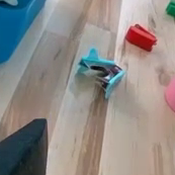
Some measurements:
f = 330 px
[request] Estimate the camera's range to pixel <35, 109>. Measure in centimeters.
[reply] 29.1
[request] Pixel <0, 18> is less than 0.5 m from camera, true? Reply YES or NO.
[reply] YES
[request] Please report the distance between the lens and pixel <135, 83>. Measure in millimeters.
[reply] 369
